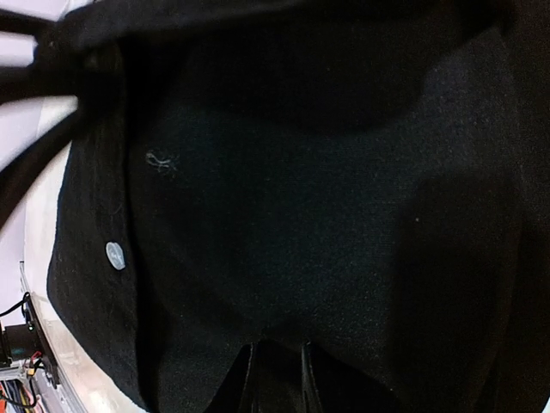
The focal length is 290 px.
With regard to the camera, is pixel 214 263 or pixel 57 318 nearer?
pixel 214 263

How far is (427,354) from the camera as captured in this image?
0.262ft

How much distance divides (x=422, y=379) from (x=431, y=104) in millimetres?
92

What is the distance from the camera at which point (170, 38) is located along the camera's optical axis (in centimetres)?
14.6

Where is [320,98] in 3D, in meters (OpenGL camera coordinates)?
(0.016, 0.039, -0.101)

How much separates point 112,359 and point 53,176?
0.835 feet

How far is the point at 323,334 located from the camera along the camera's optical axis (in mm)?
96

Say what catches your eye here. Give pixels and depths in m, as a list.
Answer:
- black cloth [302,215]: 0.104 m
- white button [114,255]: 0.160 m

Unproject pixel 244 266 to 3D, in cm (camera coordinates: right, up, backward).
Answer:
(-1.3, -2.4, -11.6)

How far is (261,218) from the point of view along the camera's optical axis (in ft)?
0.368

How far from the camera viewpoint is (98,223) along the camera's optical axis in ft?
0.559

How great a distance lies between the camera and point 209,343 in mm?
126

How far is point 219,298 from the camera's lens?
0.122 metres

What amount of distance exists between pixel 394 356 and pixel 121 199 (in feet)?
0.519

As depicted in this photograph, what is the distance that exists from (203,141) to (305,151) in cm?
5.1

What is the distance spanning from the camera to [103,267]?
0.168 meters

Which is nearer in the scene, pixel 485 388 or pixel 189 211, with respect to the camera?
pixel 485 388

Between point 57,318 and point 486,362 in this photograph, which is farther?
point 57,318
